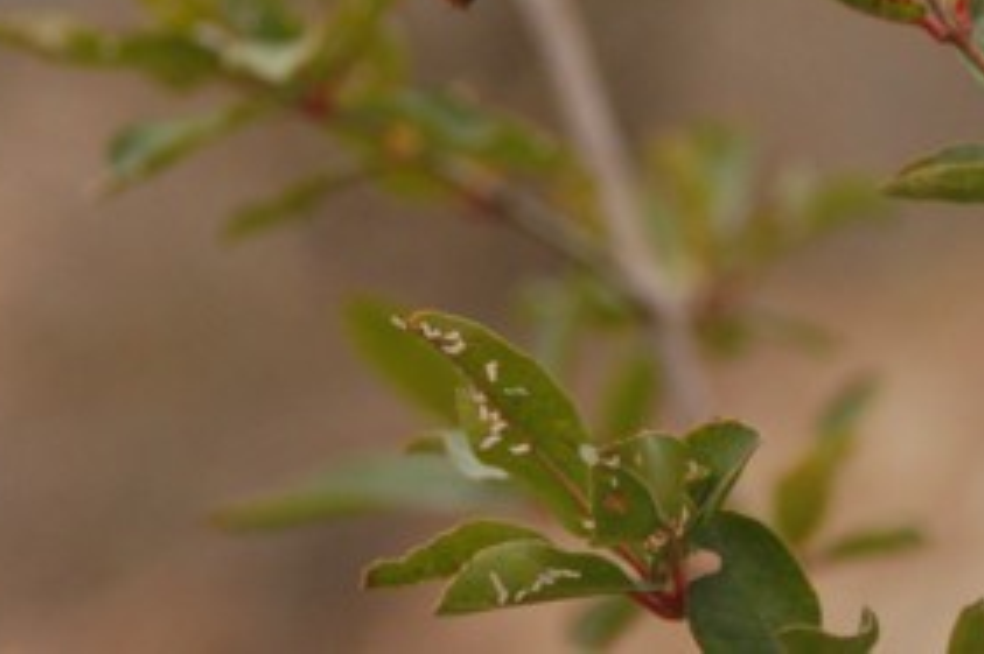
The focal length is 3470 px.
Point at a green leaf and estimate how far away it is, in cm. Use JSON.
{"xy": [358, 494], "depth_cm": 58.7}
